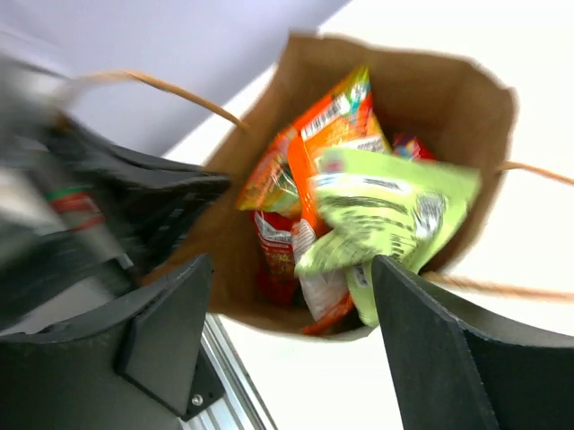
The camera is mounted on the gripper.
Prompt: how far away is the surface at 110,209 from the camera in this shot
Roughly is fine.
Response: That's 16 cm.

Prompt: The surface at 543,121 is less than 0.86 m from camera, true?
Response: Yes

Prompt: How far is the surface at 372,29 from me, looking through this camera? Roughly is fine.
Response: It's roughly 51 cm from the lens.

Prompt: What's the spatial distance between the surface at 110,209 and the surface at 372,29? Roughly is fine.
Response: Somewhere around 48 cm.

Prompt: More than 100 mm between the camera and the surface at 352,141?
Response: Yes

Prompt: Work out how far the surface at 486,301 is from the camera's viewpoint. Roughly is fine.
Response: Estimated at 40 cm.

